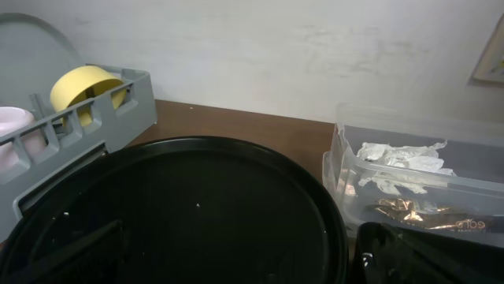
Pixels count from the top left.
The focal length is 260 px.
[request] Do we move right or left to line up with the pink cup? Answer in a sentence.
[reply] To reach the pink cup, the hand has to go left.
[request] What's the approach distance from the fingertips to the pink cup (millimetres)? Answer in a sentence.
[reply] Moving straight along its axis, the tool tip reaches the level of the pink cup after 215 millimeters.
